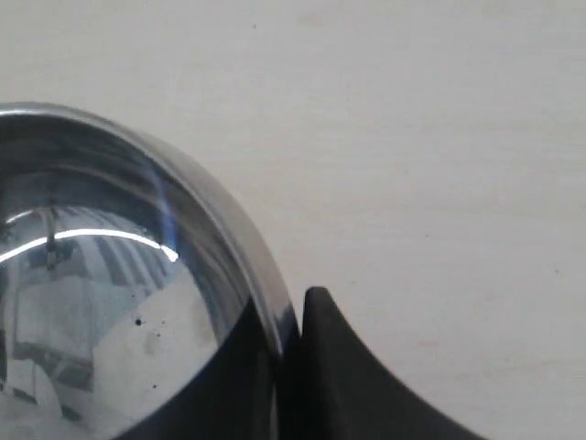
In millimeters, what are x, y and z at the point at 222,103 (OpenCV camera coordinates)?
(-27, -38, 176)

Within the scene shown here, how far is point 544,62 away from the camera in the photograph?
0.152 m

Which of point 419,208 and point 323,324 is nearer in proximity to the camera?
point 323,324

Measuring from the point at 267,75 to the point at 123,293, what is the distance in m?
0.094

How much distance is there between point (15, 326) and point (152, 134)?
0.083 metres

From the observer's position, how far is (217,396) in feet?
0.229

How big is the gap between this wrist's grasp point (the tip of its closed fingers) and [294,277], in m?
0.046

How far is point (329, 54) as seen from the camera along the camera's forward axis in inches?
6.63

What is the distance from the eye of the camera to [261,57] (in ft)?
0.571

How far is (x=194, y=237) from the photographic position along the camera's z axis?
148mm

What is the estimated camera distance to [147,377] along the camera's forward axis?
0.146 meters

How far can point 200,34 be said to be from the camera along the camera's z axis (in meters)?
0.180

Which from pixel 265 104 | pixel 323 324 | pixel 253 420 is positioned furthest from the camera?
pixel 265 104

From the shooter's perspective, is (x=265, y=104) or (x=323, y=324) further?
(x=265, y=104)

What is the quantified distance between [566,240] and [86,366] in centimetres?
16.1

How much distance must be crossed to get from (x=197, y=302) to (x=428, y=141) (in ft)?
0.316

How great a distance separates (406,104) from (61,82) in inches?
5.59

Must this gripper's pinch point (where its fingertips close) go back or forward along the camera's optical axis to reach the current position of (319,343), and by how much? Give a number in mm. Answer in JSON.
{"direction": "back", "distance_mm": 33}

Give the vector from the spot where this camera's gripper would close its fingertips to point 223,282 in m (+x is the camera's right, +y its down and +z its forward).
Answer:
(-0.021, -0.006, 0.025)

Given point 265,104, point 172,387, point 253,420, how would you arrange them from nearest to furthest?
point 253,420 → point 172,387 → point 265,104

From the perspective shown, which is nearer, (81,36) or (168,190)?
(168,190)

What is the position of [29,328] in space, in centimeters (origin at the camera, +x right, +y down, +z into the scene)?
(-8.7, 4.2, 15.2)

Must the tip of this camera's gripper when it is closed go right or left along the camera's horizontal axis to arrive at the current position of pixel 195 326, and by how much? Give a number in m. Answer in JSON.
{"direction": "left", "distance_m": 0.030}

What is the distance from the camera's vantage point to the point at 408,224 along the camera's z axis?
0.521 feet

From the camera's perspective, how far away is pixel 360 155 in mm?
164

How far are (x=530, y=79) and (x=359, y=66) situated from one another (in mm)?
57

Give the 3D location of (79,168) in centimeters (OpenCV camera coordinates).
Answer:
(-7.0, -1.1, 15.0)
